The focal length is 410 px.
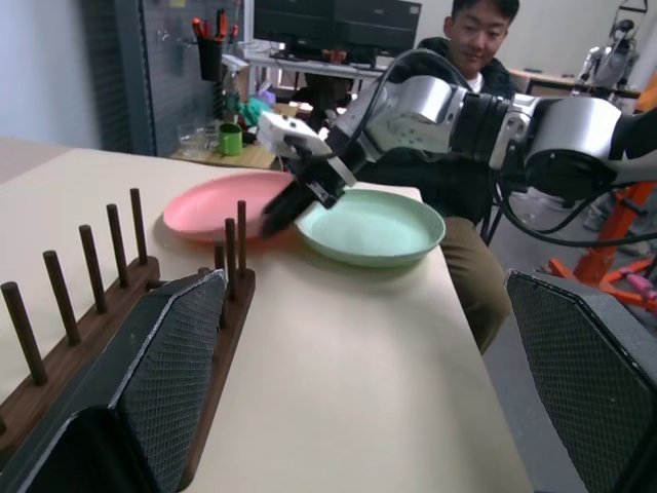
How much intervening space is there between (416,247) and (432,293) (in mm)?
96

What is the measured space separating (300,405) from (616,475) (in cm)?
25.1

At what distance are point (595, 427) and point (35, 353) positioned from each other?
11.34 inches

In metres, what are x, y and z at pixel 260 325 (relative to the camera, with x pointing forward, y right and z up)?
(0.362, -0.061, -0.066)

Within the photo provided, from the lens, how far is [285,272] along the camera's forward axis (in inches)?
17.10

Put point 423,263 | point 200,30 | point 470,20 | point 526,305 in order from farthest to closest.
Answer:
point 200,30 → point 470,20 → point 423,263 → point 526,305

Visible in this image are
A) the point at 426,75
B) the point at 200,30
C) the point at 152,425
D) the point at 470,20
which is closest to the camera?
the point at 152,425

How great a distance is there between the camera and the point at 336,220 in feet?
1.82

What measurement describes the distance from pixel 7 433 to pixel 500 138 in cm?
42.5

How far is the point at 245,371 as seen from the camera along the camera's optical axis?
31.4cm

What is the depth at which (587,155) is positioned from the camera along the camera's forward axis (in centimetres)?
31.6

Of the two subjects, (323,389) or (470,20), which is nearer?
(323,389)

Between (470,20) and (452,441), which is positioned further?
(470,20)

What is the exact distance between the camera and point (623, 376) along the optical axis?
6.3cm

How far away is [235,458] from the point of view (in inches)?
9.89

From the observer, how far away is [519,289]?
0.318 feet

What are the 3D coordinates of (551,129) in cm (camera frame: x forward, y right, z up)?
(33.6, 18.7, 10.2)

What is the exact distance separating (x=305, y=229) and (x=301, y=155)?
0.13m

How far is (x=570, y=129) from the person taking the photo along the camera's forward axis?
1.069 ft

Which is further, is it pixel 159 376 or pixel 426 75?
pixel 426 75

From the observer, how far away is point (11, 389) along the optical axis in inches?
10.67

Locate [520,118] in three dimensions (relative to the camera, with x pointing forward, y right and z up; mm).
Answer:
(351, 168, 116)

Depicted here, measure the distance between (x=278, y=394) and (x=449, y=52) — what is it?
966 millimetres
